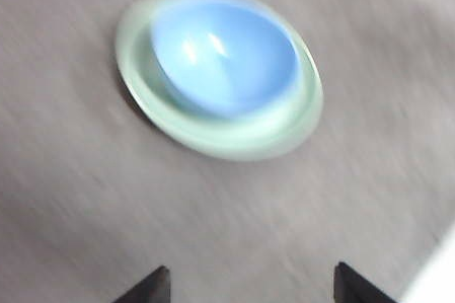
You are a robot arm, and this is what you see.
Input: Sighting down the gripper, is the blue bowl at (227, 56) within 0.8 inches of that line?
Output: no
Input: How far forward is the blue bowl at (227, 56), measured from the fingertips along where the gripper points (inches)? Round it. Leave out the unit.
Output: 15
Input: how far in front of the tool tip is the green plate at (262, 134), along the approach
Report lengths in inches. Round it. Leave out the unit.
Output: 13
